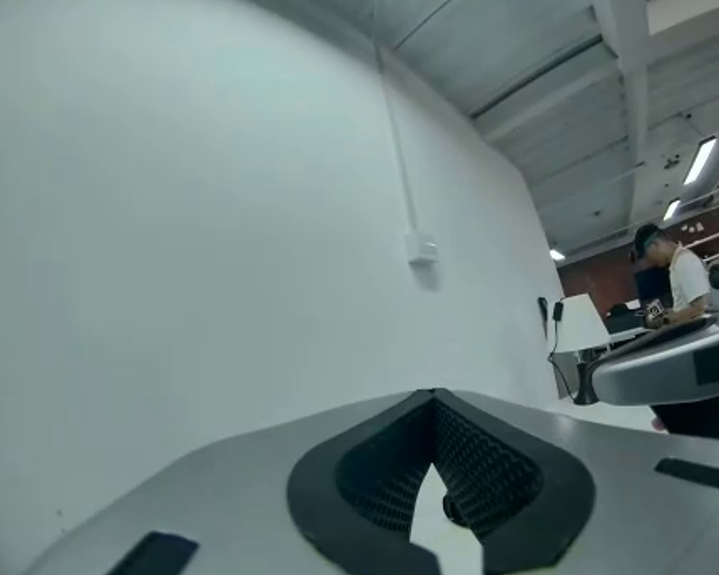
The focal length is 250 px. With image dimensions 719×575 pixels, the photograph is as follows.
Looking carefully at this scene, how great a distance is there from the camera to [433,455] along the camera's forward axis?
0.101 m

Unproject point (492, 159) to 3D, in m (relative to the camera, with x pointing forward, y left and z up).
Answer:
(1.496, -0.923, 0.935)

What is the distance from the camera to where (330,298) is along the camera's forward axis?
50.1 centimetres

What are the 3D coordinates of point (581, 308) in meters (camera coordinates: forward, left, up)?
(0.574, -0.661, -0.080)

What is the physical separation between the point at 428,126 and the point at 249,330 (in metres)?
1.121

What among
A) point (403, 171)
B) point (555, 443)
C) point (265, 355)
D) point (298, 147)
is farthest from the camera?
point (403, 171)

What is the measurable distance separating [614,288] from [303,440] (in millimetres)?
5465

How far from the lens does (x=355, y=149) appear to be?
2.164 feet

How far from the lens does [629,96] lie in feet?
2.884

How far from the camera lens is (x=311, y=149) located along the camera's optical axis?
0.569 m

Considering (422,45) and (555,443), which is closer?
(555,443)

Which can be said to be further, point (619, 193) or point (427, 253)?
point (619, 193)

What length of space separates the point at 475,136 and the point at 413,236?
136.8 cm

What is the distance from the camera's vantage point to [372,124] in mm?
743

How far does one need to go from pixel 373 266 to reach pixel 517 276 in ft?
3.023

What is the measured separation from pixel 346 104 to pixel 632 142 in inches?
114.20

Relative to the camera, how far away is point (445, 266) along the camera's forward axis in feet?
2.474

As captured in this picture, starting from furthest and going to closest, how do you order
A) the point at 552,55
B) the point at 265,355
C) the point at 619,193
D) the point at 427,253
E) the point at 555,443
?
the point at 619,193, the point at 552,55, the point at 427,253, the point at 265,355, the point at 555,443

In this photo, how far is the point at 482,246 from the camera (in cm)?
95.7

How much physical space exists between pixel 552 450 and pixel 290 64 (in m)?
0.921

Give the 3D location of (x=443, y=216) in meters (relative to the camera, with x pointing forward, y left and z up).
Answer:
(0.834, -0.294, 0.255)

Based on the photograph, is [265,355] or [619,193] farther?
[619,193]

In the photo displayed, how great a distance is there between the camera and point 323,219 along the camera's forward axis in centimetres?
53.9
